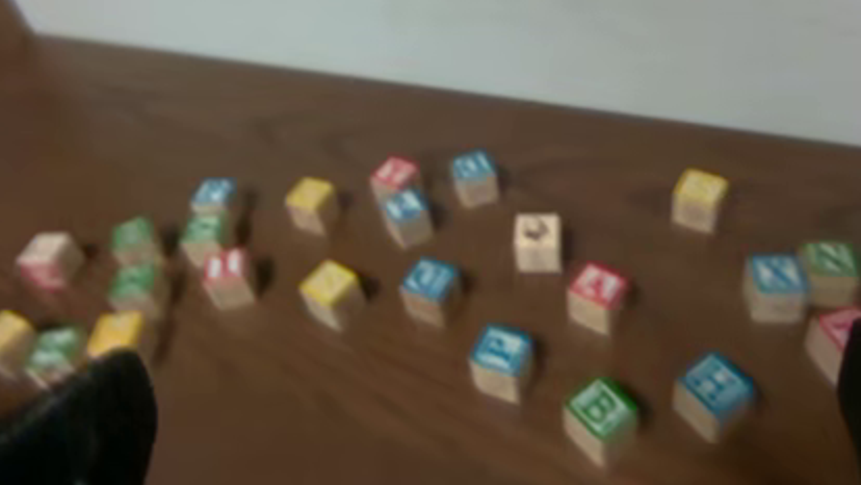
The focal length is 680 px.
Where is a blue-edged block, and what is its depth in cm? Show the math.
Position in the image: (774, 269)
Opposite edges: (751, 274), (803, 274)
Size in pixels = 803 - 751 = 52 px
Physical size ≈ 3.2 cm
Depth = focal length · physical size / size in pixels = 680 · 3.2 / 52 = 41.8 cm
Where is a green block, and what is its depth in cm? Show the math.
Position in the image: (599, 404)
Opposite edges: (585, 388), (621, 428)
Size in pixels = √((621 - 585)² + (428 - 388)²) = 54 px
Physical size ≈ 2.9 cm
Depth = focal length · physical size / size in pixels = 680 · 2.9 / 54 = 36.5 cm
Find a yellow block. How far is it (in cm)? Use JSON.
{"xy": [331, 279], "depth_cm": 47.3}
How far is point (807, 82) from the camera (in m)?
0.542
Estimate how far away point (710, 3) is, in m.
0.534
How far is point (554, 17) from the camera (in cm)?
59.7
